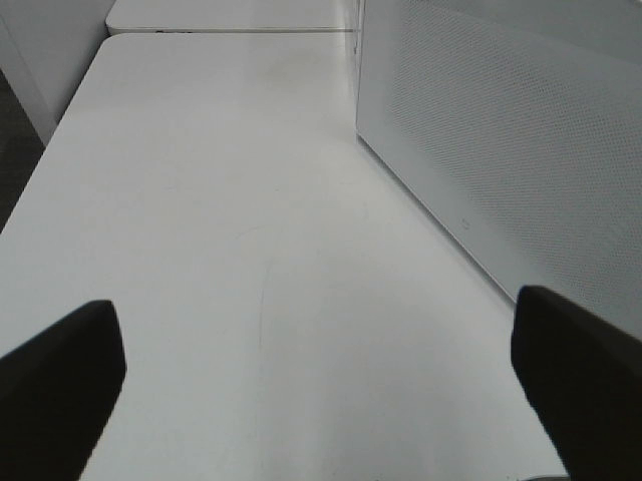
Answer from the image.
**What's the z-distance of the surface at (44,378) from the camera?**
9.0 centimetres

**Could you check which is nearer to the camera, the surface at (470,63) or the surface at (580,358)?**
the surface at (580,358)

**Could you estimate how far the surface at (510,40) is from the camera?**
30.2 centimetres

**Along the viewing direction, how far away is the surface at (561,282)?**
33.8 centimetres

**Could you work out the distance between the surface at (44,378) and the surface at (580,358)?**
10.0 centimetres

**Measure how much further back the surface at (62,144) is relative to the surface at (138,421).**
19.9 centimetres

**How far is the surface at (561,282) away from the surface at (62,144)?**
50.2 centimetres

